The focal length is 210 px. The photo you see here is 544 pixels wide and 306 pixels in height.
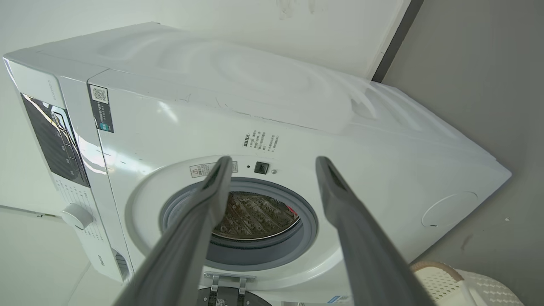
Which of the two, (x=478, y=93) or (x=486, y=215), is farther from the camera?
(x=478, y=93)

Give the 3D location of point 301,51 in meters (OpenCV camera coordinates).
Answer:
(0.120, -0.375, 0.782)

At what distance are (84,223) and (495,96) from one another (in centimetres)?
89.7

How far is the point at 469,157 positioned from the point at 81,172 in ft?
2.19

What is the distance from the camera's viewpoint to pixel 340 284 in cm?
58.6

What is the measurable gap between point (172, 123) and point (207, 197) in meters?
0.23

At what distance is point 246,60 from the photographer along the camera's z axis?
52.1 centimetres

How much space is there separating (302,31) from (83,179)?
76.0 cm

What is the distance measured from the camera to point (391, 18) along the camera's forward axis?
27.88 inches

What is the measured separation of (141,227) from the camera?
0.44m

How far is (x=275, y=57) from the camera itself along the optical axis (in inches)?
26.14

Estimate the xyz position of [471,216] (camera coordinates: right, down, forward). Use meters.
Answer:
(0.438, 0.144, 0.431)

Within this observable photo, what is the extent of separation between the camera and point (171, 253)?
0.06 meters

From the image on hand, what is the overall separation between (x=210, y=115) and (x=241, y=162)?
0.10m

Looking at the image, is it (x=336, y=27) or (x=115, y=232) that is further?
(x=336, y=27)

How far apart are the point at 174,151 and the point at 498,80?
0.67 metres

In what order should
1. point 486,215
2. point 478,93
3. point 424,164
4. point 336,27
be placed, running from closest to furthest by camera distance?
1. point 424,164
2. point 486,215
3. point 478,93
4. point 336,27

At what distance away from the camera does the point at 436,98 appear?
1.892 ft

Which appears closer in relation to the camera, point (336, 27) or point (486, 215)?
point (486, 215)

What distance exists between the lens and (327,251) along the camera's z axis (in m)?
0.51

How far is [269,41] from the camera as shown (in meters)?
0.76

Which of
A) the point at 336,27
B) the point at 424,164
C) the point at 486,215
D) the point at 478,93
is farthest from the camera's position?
the point at 336,27

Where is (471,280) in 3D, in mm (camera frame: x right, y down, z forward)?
(318, 205, 306)
